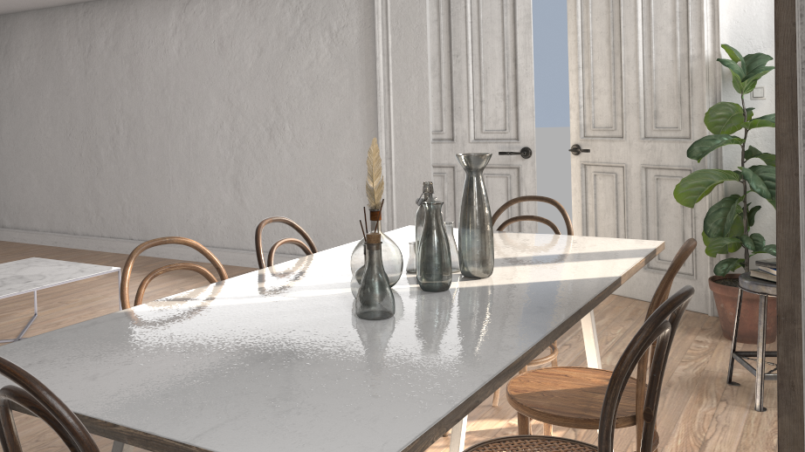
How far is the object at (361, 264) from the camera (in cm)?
211.0
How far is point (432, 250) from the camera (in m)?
2.209
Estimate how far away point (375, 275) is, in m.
1.935
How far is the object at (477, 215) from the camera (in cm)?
241.5
